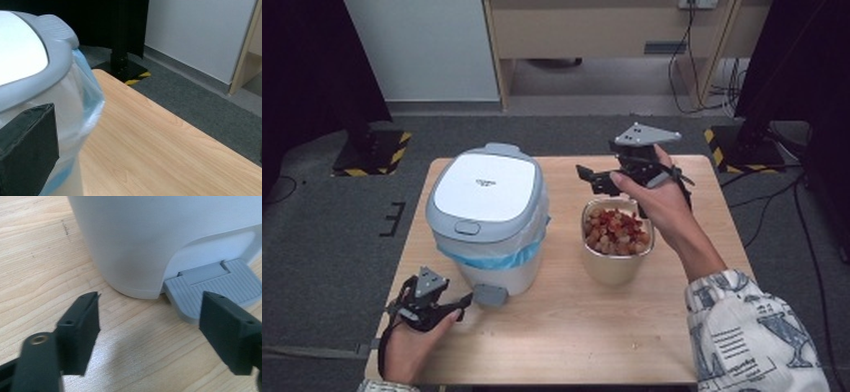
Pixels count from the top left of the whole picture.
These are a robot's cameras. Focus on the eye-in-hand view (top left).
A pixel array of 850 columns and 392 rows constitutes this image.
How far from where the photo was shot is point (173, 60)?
1.82 metres

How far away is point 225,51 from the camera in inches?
59.05

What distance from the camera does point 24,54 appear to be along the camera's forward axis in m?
0.18

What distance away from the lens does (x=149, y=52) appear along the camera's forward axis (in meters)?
1.98

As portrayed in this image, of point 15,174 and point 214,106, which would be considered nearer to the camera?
point 15,174

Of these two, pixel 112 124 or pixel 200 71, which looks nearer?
pixel 112 124

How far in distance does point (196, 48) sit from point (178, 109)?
480 mm

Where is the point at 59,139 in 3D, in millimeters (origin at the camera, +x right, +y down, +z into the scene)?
(-55, 32, 187)

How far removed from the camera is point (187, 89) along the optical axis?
1636 millimetres

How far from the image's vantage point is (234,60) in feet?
4.86

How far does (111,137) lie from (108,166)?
6.6 cm

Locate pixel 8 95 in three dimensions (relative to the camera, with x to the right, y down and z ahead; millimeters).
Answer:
(-75, -2, 151)

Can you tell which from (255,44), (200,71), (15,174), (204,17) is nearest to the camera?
(15,174)

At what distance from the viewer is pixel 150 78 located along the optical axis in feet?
5.72

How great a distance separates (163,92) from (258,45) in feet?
2.06

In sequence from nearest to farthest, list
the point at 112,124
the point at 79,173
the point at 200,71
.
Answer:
the point at 79,173 → the point at 112,124 → the point at 200,71

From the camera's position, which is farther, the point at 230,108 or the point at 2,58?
the point at 230,108

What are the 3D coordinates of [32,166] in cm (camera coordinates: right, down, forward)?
(-3.0, 2.1, 7.5)

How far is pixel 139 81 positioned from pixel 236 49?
65.9 cm

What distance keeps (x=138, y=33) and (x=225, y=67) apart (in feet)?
2.01

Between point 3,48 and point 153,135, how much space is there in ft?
1.09

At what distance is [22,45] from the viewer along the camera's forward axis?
0.640 ft

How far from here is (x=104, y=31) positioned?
1748 millimetres
